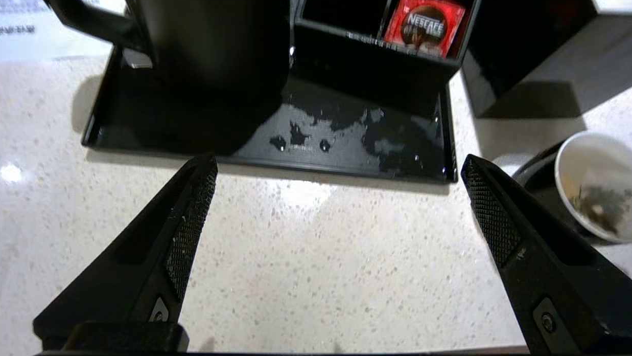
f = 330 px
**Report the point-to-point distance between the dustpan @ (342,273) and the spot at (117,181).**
I can't tell, because I don't see any dustpan.

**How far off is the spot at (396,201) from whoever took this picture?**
The spot at (396,201) lies at roughly 33.3 cm from the camera.

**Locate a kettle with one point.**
(216,53)

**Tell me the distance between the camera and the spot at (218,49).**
Along the camera's viewing axis, the spot at (218,49) is 26.1 cm out.

